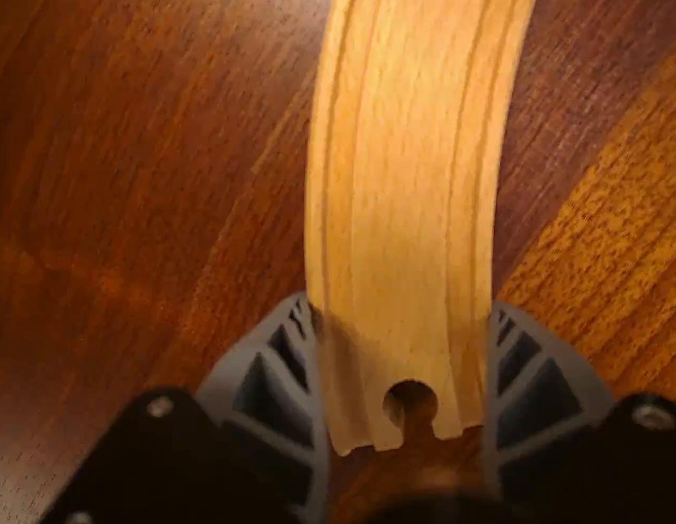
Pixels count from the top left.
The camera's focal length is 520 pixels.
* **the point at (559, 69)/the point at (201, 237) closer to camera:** the point at (559, 69)
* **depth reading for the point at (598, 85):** 10.4 centimeters
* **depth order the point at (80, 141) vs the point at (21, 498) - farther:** the point at (21, 498)
